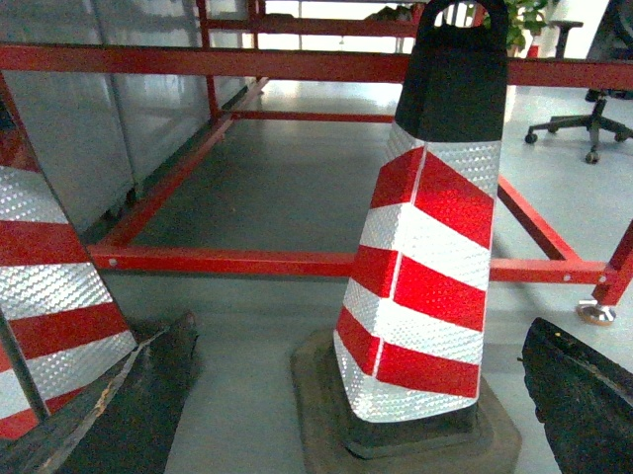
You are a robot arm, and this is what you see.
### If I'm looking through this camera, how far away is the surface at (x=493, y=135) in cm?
It's about 44.3 centimeters away.

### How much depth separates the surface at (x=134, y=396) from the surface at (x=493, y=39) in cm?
33.9 centimeters farther.

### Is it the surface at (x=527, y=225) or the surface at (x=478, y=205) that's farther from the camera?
That's the surface at (x=527, y=225).

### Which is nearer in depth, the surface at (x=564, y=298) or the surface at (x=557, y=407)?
the surface at (x=557, y=407)

